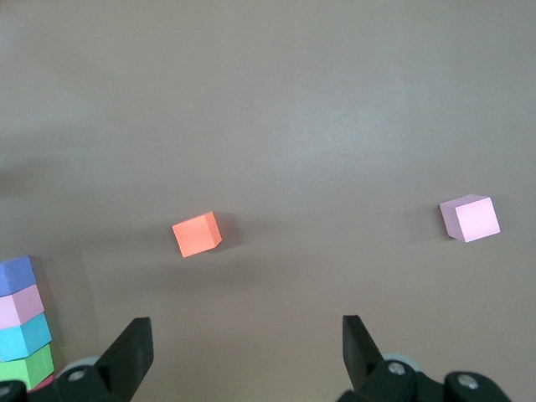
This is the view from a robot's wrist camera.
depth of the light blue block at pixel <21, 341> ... 604 millimetres
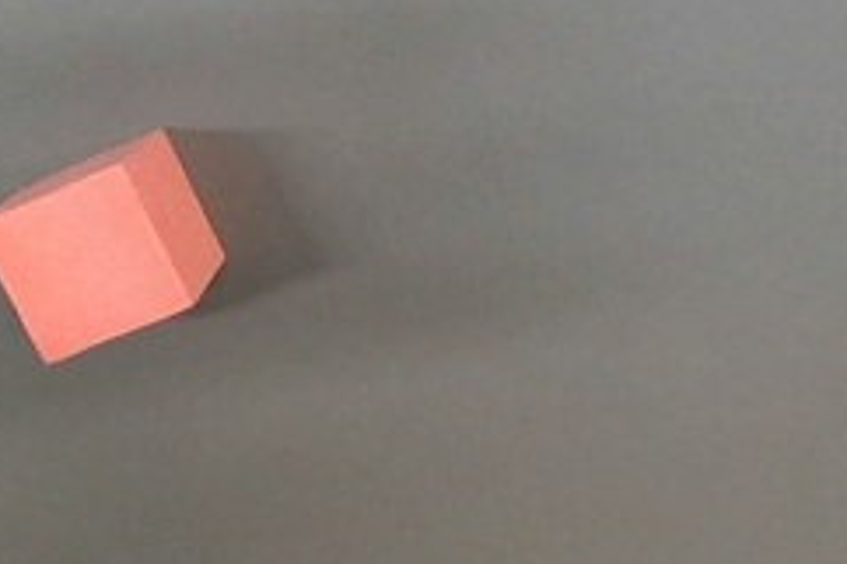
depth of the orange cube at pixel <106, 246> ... 491 millimetres
